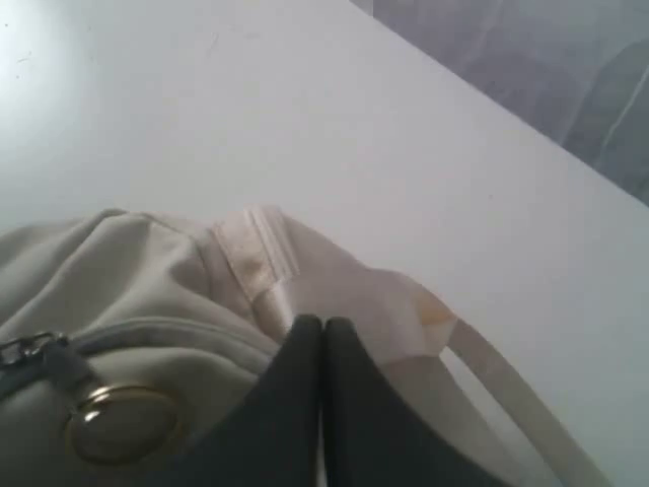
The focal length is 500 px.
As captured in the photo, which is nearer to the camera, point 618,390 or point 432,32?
point 618,390

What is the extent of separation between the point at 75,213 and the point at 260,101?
0.170 m

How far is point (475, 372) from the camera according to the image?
0.294 metres

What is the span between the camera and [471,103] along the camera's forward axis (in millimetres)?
426

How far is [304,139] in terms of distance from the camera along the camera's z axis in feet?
1.320

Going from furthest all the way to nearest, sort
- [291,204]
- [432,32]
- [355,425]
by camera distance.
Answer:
[432,32], [291,204], [355,425]

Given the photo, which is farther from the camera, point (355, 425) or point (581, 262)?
point (581, 262)

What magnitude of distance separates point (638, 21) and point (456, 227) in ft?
0.743

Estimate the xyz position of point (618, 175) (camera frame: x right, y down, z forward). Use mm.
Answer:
(276, -45, 473)

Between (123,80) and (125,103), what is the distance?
3.0 cm

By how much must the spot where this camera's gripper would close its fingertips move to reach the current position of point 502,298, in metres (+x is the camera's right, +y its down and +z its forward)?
(0.116, 0.017, 0.204)

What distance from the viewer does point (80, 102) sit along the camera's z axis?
42.5cm

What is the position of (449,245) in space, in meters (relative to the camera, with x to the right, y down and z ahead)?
(0.088, 0.015, 0.347)

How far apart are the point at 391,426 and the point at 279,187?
0.310 metres

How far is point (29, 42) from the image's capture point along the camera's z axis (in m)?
0.470

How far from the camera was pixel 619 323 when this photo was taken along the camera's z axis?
0.315 m

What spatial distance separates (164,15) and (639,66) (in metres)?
0.428

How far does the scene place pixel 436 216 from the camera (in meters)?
0.360

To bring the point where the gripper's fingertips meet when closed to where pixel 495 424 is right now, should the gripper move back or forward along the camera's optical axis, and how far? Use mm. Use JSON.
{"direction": "forward", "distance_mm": 158}

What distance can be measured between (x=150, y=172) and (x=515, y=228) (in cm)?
27.2

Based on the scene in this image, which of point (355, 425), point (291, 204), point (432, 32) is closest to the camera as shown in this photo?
point (355, 425)

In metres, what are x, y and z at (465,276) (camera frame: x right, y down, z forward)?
(0.095, 0.035, 0.333)

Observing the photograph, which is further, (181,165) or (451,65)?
(451,65)

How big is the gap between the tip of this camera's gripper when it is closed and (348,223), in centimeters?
24.0

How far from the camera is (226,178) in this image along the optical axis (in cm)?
38.0

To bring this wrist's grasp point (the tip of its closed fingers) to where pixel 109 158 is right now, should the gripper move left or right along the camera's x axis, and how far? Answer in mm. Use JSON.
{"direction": "left", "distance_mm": 166}

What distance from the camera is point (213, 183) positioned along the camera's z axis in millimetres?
377
